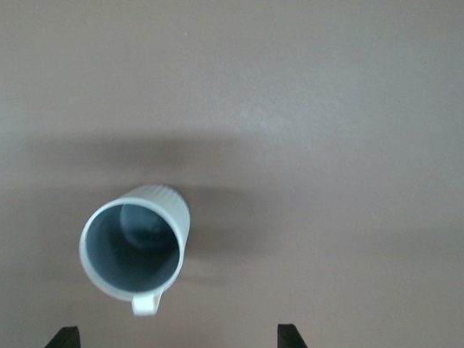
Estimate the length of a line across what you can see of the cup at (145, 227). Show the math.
True size ≈ 12.1 cm
Endpoints: (105, 293), (170, 187)
Size in the image = sqrt((170 - 105)^2 + (293 - 187)^2) = 124 px
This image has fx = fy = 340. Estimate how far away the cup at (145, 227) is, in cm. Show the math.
Depth = focal length * true size / size in the image = 340 * 12.1 / 124 = 33.2 cm
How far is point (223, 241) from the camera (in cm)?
36.2
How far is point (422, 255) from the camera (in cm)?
35.0
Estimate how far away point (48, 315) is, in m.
0.397
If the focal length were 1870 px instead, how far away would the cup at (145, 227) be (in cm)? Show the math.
Depth = focal length * true size / size in the image = 1870 * 12.1 / 124 = 182.5 cm
